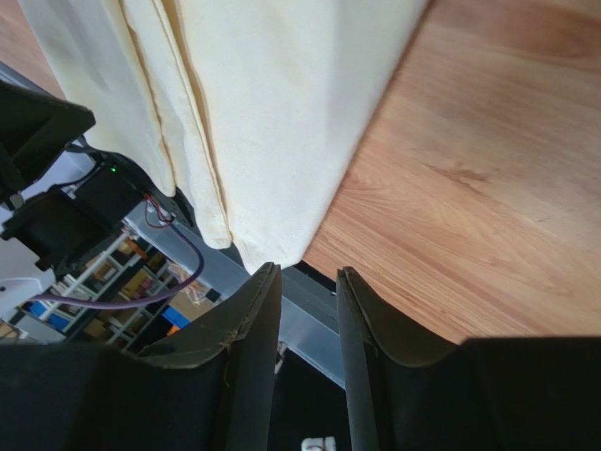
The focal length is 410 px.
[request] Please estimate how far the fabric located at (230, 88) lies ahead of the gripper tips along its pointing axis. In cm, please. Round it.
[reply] 11
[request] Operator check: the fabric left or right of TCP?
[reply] left
